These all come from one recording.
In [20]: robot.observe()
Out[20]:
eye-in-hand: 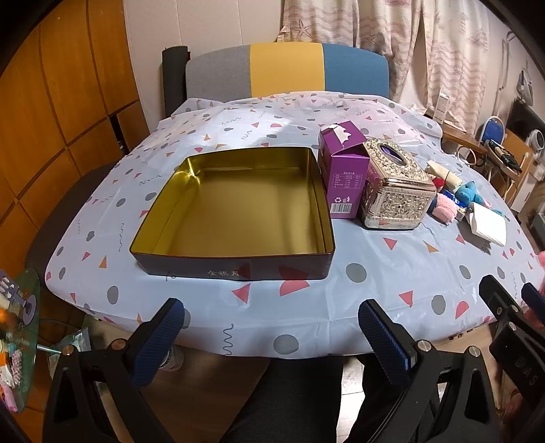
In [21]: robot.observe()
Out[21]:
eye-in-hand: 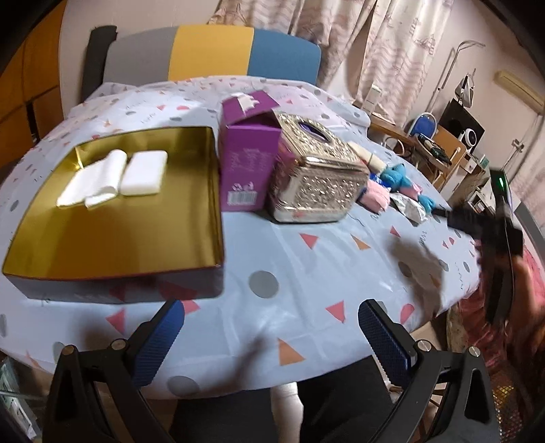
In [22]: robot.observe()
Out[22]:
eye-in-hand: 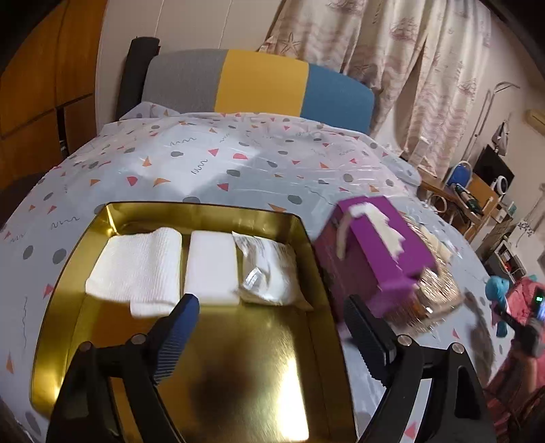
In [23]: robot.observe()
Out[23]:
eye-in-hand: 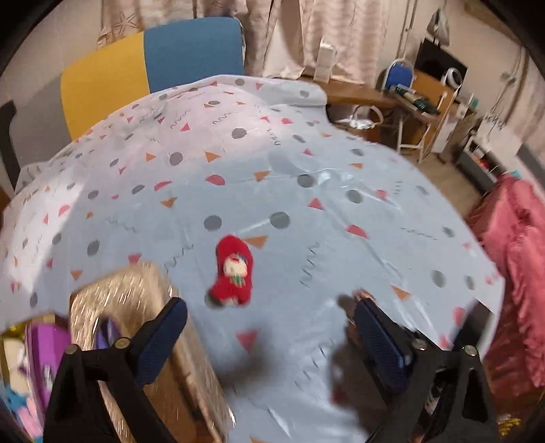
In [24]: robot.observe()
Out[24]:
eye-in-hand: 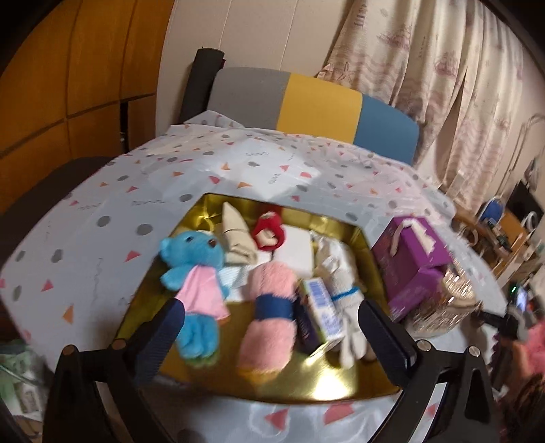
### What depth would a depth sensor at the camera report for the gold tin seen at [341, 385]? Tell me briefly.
It's 18.6 cm away.

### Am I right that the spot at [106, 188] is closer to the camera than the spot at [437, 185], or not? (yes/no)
Yes.

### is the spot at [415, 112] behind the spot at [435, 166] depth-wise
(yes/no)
No.

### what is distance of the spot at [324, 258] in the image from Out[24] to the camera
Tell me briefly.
Looks like 30.4 cm.

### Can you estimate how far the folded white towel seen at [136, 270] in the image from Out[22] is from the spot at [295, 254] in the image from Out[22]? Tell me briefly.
The distance is about 20.3 cm.

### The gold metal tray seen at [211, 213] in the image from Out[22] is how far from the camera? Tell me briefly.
Its depth is about 26.8 cm.

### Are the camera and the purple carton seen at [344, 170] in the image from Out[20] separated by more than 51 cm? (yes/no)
No.

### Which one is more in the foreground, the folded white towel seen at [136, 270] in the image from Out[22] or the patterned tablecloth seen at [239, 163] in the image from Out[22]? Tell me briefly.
It's the folded white towel.

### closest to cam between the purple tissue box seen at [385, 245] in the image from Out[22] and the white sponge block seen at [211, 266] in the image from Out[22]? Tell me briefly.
the purple tissue box

